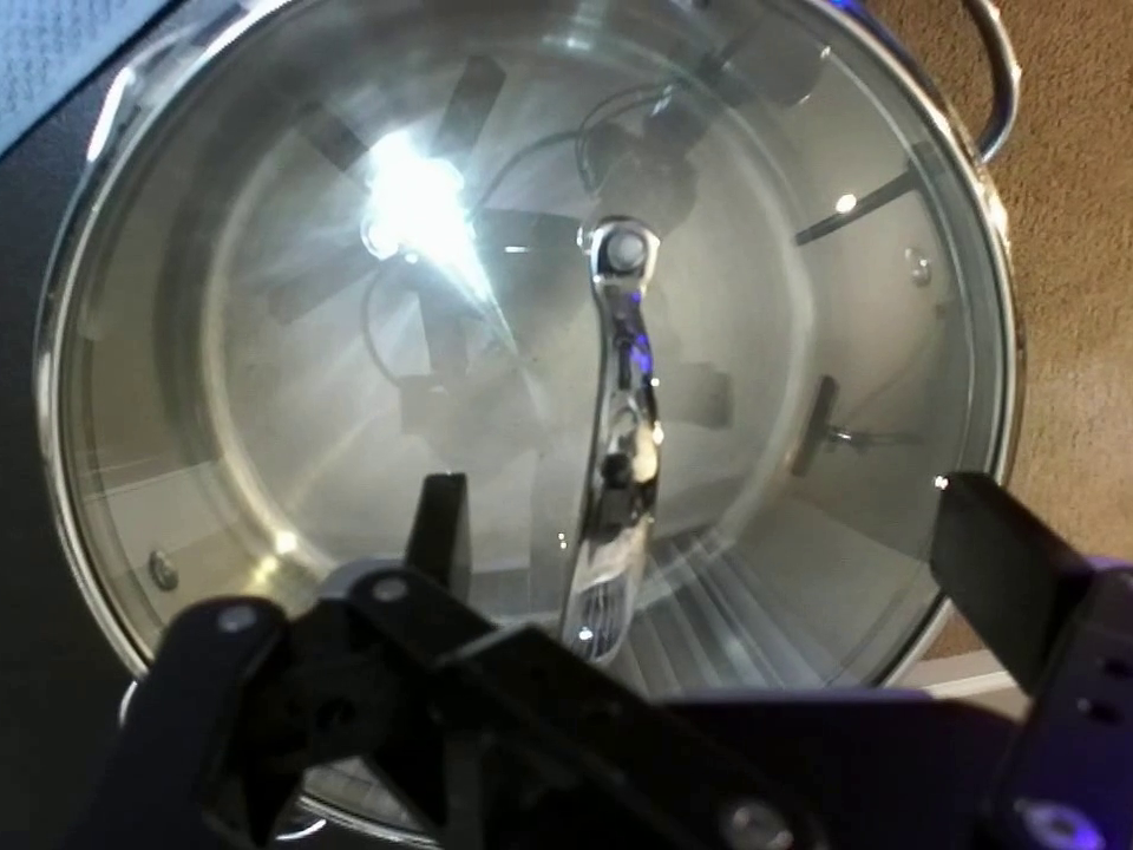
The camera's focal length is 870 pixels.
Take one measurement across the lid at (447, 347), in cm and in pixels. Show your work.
Real size ≈ 23.6 cm
Opposite edges: (50, 347), (1013, 347)
Apparent size = 1013 − 50 = 963 px
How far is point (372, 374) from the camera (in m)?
0.32
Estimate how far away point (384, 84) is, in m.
0.29
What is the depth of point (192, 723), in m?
0.09
